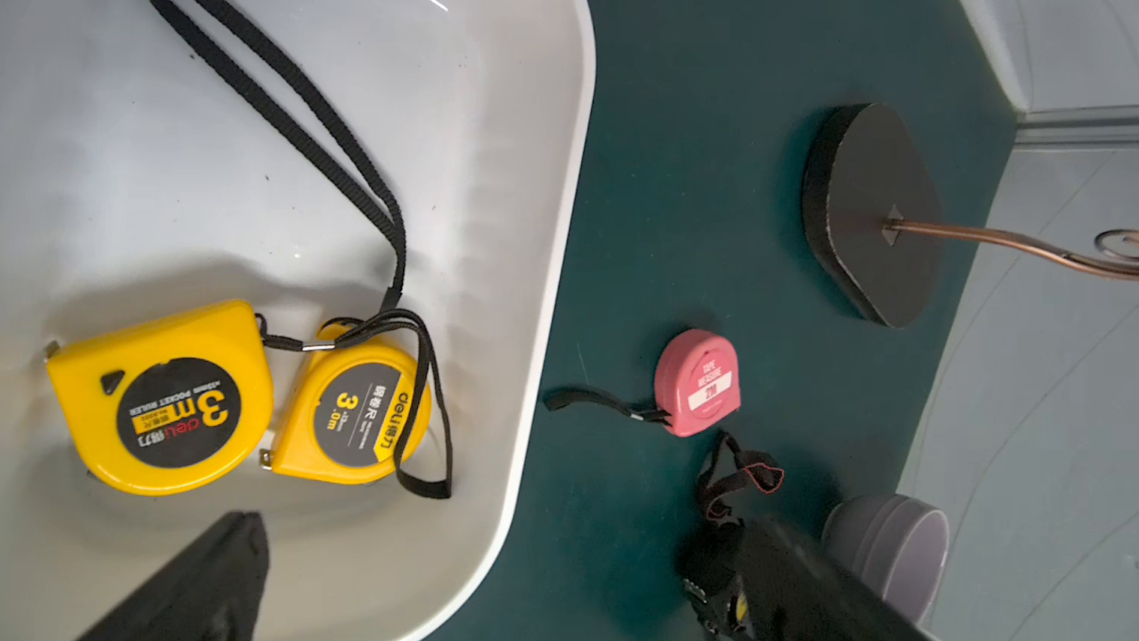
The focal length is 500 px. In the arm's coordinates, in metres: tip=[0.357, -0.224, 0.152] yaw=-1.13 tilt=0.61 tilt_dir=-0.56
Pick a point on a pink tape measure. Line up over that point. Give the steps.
Pink tape measure: at (696, 377)
Spot straight below the gripper: (357, 361)
Gap right in the picture ≈ 0.199 m
Gap up in the picture ≈ -0.046 m
Picture right, in the arm's axes = (cos(yaw), sin(yaw)) = (cos(-1.13), sin(-1.13)) = (0.427, -0.904)
Picture up, in the arm's axes = (-sin(yaw), cos(yaw)) = (0.904, 0.427)
Move = gap right × picture right + gap up × picture up = 0.199 × (0.427, -0.904) + (-0.046) × (0.904, 0.427) = (0.043, -0.200) m
Target = tip + move = (0.357, -0.224) + (0.043, -0.200) = (0.400, -0.424) m
Length of the move = √(0.043² + (-0.200)²) = 0.205 m
Lined up to begin with (within 0.02 m)? 0.205 ≥ 0.02, so no
